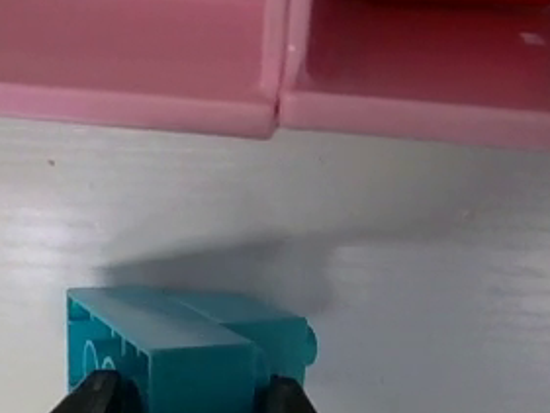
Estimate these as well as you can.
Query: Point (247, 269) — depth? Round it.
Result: ~7 inches
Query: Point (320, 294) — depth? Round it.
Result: ~7 inches
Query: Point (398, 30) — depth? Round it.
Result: ~5 inches
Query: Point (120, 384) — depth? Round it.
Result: ~5 inches
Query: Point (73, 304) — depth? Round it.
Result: ~7 inches
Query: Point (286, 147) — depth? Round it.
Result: ~7 inches
